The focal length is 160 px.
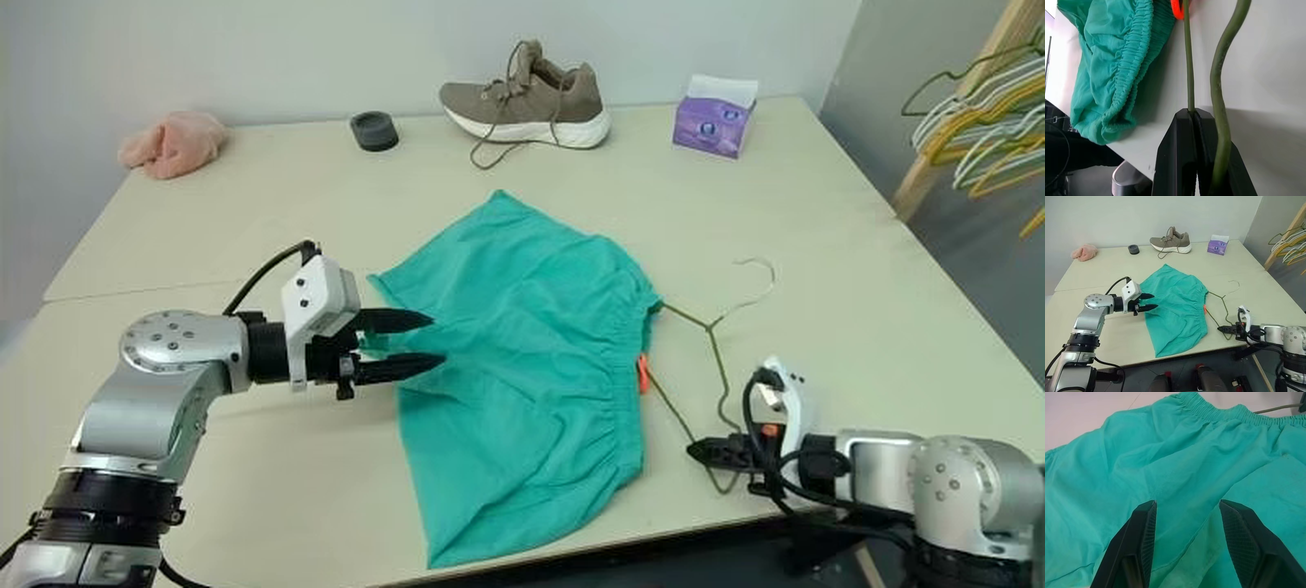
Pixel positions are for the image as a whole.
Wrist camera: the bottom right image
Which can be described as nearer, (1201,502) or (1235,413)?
(1201,502)

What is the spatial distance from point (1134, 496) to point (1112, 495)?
32 millimetres

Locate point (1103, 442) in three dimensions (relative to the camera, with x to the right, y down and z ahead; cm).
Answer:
(-11.5, -7.6, 25.4)

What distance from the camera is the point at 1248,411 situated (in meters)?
0.214

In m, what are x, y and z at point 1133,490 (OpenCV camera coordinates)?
(-0.050, 0.000, 0.190)

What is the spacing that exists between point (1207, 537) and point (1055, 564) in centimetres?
16.4

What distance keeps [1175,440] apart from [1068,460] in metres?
0.164

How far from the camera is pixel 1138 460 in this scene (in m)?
0.219

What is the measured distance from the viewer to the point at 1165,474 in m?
0.189

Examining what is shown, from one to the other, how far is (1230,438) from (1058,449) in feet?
0.922

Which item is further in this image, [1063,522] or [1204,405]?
[1204,405]

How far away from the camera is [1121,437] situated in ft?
0.847

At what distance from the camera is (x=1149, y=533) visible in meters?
0.076

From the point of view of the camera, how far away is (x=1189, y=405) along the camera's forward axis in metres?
0.270

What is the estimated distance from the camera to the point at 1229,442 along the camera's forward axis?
19.0 cm

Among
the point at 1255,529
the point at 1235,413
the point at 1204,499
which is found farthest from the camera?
the point at 1235,413

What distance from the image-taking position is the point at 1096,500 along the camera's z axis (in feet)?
0.637

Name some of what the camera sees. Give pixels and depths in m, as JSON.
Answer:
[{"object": "cloth", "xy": [1188, 474], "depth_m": 0.183}]
